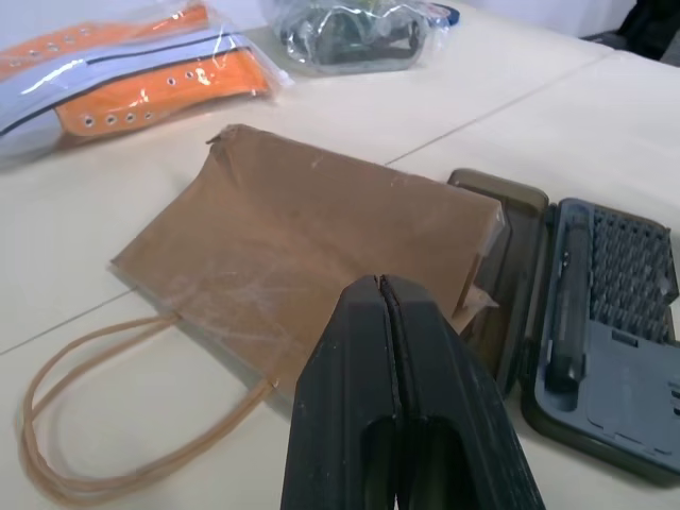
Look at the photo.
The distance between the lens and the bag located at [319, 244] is 23.1 centimeters.
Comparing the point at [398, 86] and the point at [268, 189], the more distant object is the point at [398, 86].
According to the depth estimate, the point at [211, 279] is 24.0 centimeters from the camera.
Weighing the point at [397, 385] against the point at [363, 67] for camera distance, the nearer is the point at [397, 385].
